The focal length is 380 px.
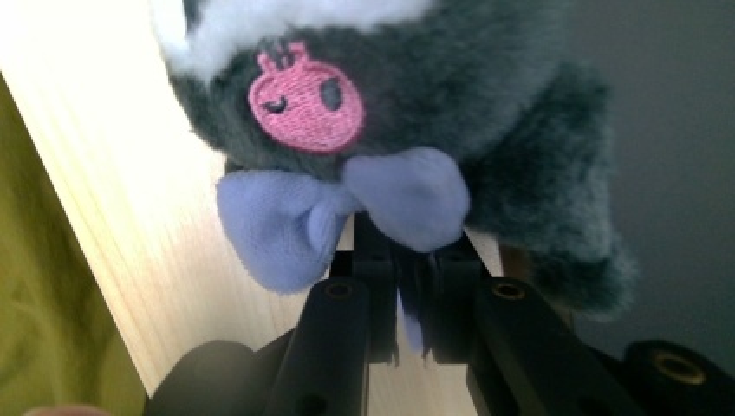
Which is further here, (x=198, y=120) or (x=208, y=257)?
(x=208, y=257)

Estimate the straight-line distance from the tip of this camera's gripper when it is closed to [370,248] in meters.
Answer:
0.031

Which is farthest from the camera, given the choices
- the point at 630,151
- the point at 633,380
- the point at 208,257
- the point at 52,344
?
the point at 52,344

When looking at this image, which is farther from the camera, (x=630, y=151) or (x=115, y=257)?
(x=115, y=257)

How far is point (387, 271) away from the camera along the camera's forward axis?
77 millimetres

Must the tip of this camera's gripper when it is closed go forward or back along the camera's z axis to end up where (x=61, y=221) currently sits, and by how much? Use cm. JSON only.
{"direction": "forward", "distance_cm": 6.0}

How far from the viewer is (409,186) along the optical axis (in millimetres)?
54

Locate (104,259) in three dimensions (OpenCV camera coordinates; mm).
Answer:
(-87, 17, 124)

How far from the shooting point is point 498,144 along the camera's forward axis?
0.062 metres

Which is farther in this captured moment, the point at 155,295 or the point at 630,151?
the point at 155,295

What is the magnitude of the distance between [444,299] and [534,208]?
0.96 inches

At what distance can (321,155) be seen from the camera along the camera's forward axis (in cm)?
6.4

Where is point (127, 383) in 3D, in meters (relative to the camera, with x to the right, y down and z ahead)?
(-0.137, 0.100, 0.214)

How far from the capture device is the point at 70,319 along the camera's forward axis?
181 mm

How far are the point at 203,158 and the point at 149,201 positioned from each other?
0.024 metres

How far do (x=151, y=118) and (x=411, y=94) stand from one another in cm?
8.6

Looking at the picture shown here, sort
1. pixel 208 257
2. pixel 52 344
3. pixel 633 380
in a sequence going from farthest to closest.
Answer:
pixel 52 344, pixel 208 257, pixel 633 380

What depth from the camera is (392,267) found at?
8.0cm

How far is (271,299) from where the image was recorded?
0.399 feet

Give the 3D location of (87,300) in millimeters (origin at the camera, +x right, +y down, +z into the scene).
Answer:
(-139, 46, 186)

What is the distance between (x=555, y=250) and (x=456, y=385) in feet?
0.247

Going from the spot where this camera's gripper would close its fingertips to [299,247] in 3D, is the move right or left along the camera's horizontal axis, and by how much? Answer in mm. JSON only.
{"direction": "left", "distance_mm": 21}

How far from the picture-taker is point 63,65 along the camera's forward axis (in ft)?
0.348

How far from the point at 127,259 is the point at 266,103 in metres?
0.094

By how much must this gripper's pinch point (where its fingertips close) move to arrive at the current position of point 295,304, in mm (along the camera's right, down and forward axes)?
(-32, 22, 9)

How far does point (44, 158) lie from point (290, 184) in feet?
0.320

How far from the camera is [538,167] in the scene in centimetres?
6.3
